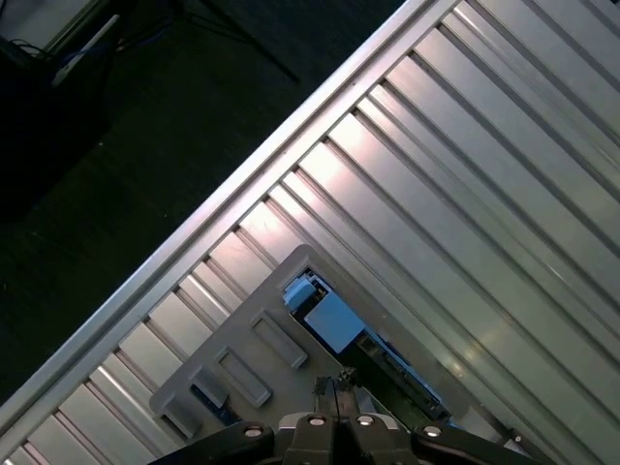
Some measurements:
Question: What depth does the camera see pixel (x=480, y=203) at? Report lengths in centimeters.
Answer: Around 36.3 cm

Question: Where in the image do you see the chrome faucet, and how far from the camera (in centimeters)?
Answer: No chrome faucet in this image

